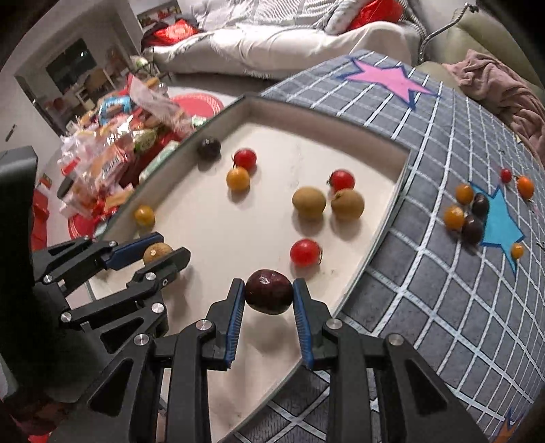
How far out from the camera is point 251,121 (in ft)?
0.79

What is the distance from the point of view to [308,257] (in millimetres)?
142

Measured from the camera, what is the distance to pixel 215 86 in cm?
142.6

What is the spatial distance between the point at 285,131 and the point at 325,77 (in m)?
0.18

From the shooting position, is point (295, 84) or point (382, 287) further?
point (295, 84)

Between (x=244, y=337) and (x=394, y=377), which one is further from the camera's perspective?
(x=244, y=337)

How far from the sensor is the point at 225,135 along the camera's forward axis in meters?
0.24

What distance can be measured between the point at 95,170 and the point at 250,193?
539 mm

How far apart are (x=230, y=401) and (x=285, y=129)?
27.2cm

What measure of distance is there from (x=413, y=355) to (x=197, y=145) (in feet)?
0.83

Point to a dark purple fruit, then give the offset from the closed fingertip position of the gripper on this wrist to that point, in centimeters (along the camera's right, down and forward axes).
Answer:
(268,291), offset (0.0, -0.6, -2.1)

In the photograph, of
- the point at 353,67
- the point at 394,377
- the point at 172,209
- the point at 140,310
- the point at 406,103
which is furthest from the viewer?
the point at 353,67

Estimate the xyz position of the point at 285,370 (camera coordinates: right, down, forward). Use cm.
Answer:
(1.3, 9.7, 12.4)

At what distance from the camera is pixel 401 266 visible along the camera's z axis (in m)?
0.14

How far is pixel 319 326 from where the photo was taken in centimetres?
7.7

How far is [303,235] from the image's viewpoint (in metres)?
0.17

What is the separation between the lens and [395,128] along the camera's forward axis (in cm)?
20.8

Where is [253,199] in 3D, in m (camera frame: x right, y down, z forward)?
(-0.012, -0.031, 0.187)

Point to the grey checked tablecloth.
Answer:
[443, 307]
